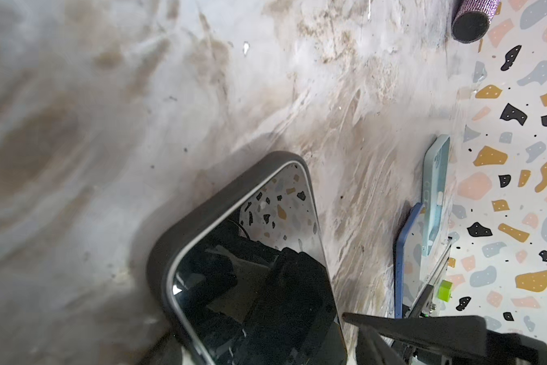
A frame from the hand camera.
Input: how far left right up down to get on the phone at (238, 279)
(in centimetres) Reply in plain English.
Output: Needs 0.9 cm left and 1.6 cm up to point at the phone at (238, 279).
Input: How far ahead, along the approach direction, is the phone at (238, 279) from the gripper fingers in centimetres? Tell me briefly.
Output: Estimated 1.5 cm.
